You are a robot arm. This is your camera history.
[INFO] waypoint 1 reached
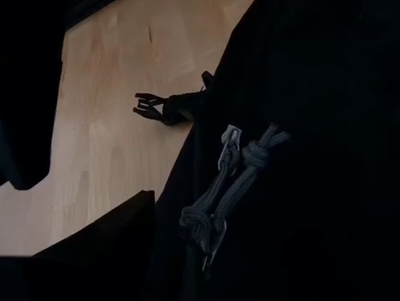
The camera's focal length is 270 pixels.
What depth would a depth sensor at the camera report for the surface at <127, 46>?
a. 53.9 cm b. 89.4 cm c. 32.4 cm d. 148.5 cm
c

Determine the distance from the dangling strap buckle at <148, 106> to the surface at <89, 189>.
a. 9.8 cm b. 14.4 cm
a

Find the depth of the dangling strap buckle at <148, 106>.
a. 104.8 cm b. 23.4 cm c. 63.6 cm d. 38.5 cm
b

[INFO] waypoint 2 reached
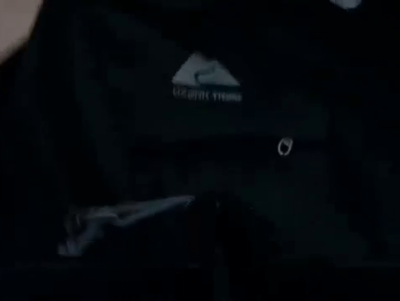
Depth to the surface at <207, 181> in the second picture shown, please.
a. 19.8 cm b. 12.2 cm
a

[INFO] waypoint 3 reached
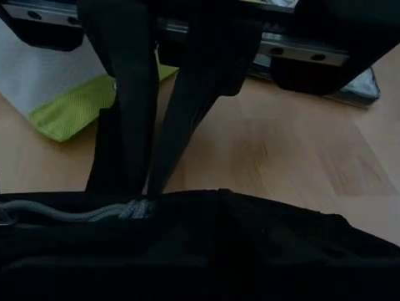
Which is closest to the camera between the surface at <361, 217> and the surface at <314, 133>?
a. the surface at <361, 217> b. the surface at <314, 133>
a

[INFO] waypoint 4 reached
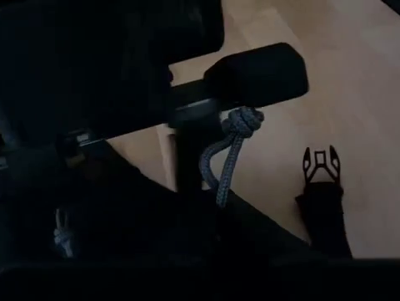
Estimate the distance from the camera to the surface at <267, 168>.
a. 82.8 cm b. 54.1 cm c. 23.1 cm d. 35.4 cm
c

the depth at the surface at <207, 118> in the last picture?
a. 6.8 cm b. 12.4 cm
b

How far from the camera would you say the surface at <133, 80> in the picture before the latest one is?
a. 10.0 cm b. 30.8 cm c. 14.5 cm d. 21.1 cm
a

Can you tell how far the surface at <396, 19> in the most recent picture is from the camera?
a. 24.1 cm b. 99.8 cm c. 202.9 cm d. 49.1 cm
a

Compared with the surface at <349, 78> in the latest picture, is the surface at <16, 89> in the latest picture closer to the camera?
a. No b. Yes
b

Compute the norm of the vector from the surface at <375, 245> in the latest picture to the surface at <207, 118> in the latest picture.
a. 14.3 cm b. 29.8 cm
a

